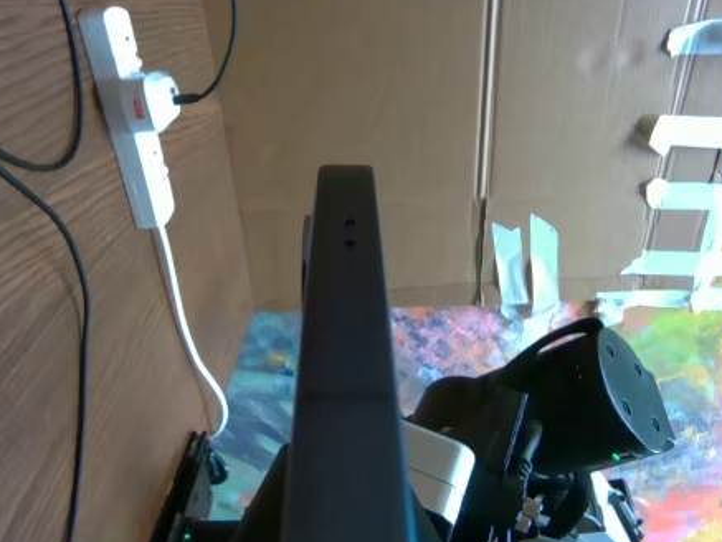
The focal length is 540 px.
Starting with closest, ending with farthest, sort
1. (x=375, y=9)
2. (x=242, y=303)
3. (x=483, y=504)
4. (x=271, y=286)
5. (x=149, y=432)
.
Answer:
1. (x=483, y=504)
2. (x=149, y=432)
3. (x=375, y=9)
4. (x=242, y=303)
5. (x=271, y=286)

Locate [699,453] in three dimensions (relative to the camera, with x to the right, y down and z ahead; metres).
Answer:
(0.776, 0.419, 1.235)

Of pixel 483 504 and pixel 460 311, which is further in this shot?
pixel 460 311

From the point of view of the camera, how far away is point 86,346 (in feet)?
1.44

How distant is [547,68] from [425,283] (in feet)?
1.38

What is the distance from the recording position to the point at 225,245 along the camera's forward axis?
865mm

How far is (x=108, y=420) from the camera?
0.47 meters

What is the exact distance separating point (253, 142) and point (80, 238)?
50.6cm

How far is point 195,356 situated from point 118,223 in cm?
23.0

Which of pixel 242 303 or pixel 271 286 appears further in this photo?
pixel 271 286

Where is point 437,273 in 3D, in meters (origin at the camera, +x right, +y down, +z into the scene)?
(0.143, 0.005, 1.020)

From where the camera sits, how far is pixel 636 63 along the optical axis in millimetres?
847

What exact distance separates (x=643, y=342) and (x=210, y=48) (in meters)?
0.98

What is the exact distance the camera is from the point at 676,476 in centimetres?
127.1

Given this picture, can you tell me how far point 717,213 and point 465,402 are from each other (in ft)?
3.01

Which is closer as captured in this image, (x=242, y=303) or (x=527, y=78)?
(x=527, y=78)

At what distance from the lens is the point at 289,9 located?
81.8 cm

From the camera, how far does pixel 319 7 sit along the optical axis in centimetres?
81.8

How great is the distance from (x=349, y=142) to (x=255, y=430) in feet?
2.23

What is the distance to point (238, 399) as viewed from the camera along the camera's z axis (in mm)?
1160

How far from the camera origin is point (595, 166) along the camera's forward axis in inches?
36.39

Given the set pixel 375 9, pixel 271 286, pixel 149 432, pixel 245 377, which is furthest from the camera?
pixel 245 377

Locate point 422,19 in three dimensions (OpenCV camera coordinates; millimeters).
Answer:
(92, -383, 823)
